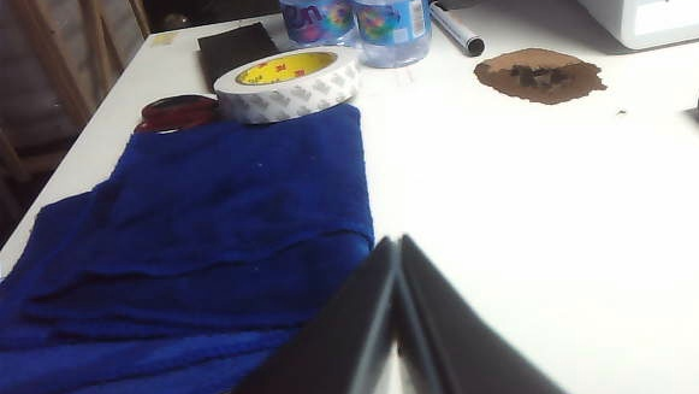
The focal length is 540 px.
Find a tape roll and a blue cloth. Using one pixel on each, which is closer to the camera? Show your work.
Tape roll: pixel (292, 84), depth: about 39.5 cm
Blue cloth: pixel (157, 283), depth: about 27.8 cm
Compare the depths: 27.8 < 39.5
Answer: blue cloth
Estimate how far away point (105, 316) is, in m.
0.27
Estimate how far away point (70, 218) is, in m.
0.35
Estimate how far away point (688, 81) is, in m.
0.41
